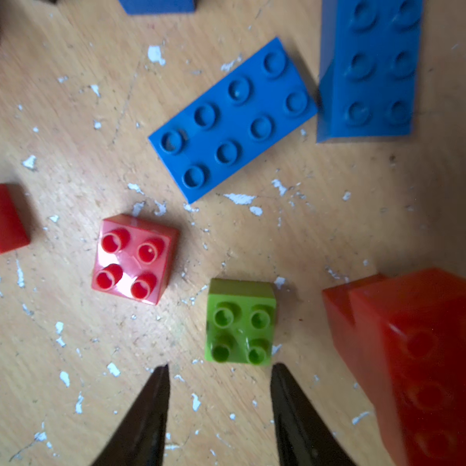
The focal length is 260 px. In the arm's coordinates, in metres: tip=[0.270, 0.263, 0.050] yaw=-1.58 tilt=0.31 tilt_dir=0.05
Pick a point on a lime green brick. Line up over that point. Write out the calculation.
Lime green brick: at (240, 313)
Going straight down, the gripper lands at: (215, 340)
Gap right in the image ≈ 0.012 m
Gap up in the image ≈ 0.012 m
Image right, in the arm's axes = (cos(yaw), sin(yaw)) = (cos(-1.58), sin(-1.58)) = (-0.009, -1.000)
Image up, in the arm's axes = (-sin(yaw), cos(yaw)) = (1.000, -0.009)
Move = gap right × image right + gap up × image up = 0.012 × (-0.009, -1.000) + 0.012 × (1.000, -0.009) = (0.012, -0.012) m
Goal = tip + move = (0.270, 0.263) + (0.012, -0.012) = (0.282, 0.251) m
Length of the move = √(0.012² + (-0.012)²) = 0.017 m
Lined up already (within 0.02 m)? 0.017 < 0.02, so yes
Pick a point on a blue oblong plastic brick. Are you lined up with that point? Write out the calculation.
Blue oblong plastic brick: at (259, 104)
Going straight down, the gripper lands at: (215, 340)
Gap right in the image ≈ 0.016 m
Gap up in the image ≈ 0.095 m
Image right, in the arm's axes = (cos(yaw), sin(yaw)) = (cos(-1.58), sin(-1.58)) = (-0.009, -1.000)
Image up, in the arm's axes = (-sin(yaw), cos(yaw)) = (1.000, -0.009)
Move = gap right × image right + gap up × image up = 0.016 × (-0.009, -1.000) + 0.095 × (1.000, -0.009) = (0.095, -0.017) m
Goal = tip + move = (0.270, 0.263) + (0.095, -0.017) = (0.365, 0.246) m
Length of the move = √(0.095² + (-0.017)²) = 0.097 m
Lined up (within 0.02 m)? 0.097 ≥ 0.02, so no
